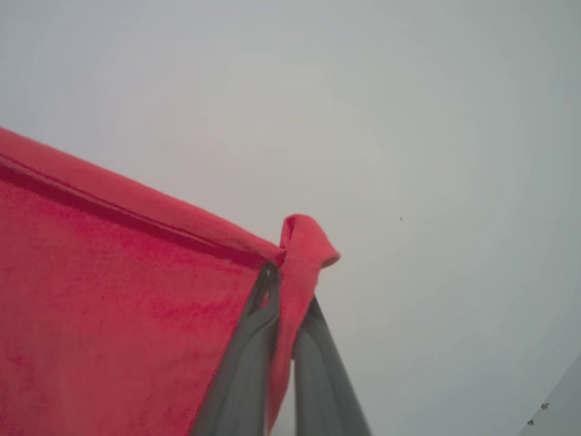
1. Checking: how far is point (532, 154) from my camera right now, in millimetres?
335 mm
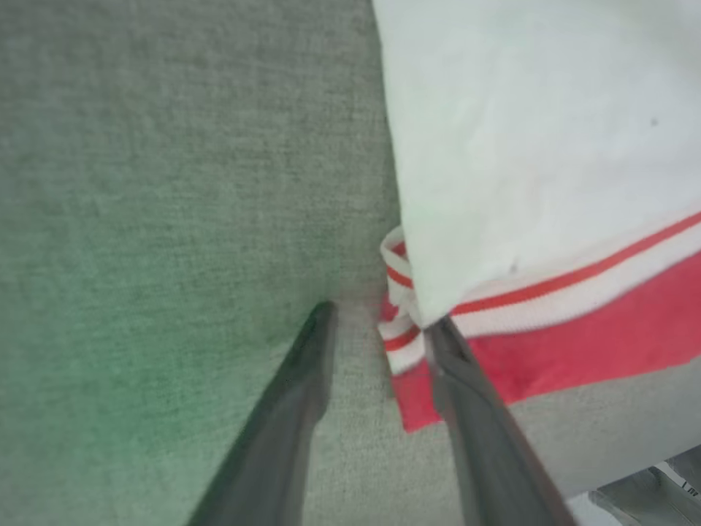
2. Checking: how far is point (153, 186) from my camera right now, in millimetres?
79 mm
